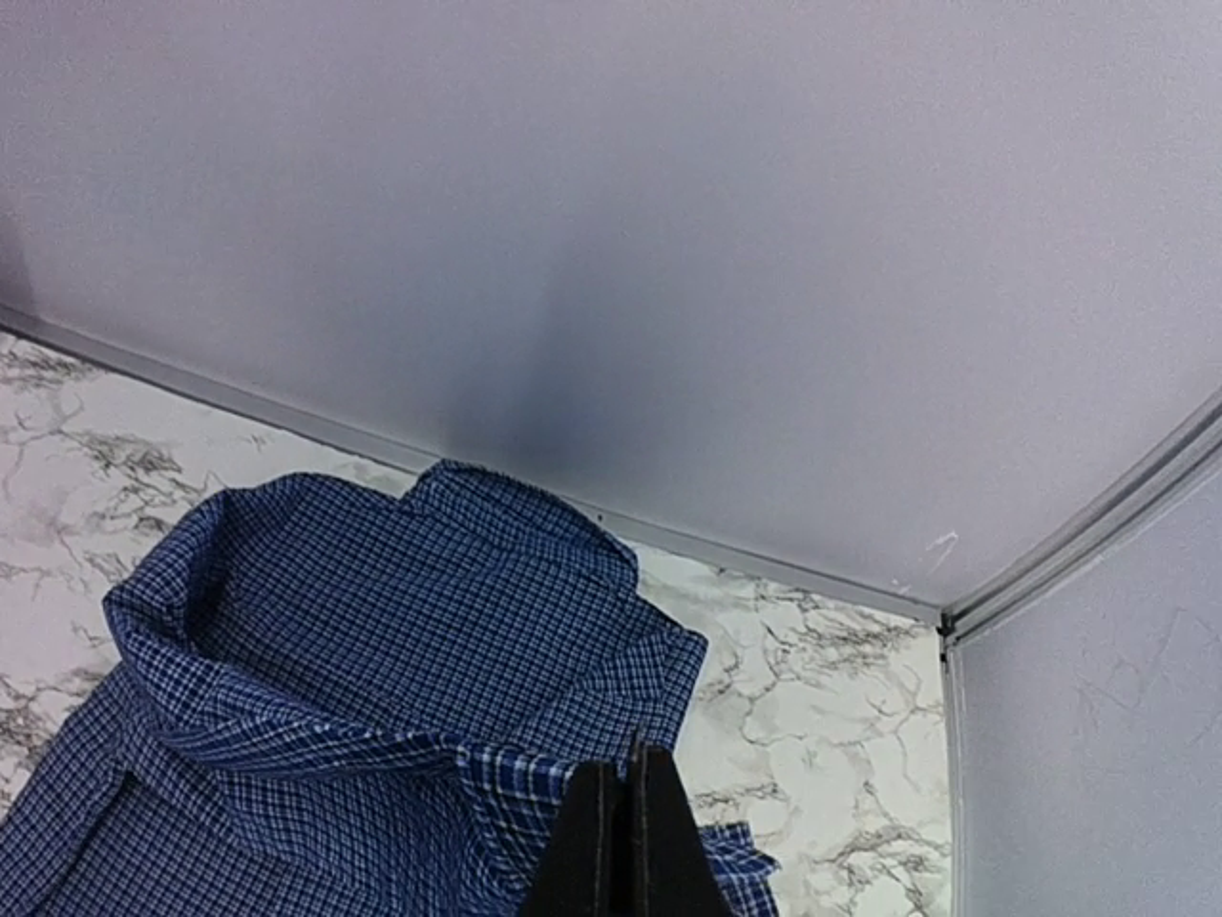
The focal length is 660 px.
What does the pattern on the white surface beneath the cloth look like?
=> Marble with dark veins
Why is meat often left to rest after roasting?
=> To keep its juices in
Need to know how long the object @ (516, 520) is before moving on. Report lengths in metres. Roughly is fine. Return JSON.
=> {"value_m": 0.17}
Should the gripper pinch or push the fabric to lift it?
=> Pinch
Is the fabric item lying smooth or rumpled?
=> Rumpled
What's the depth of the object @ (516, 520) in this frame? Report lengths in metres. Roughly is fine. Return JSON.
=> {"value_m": 0.49}
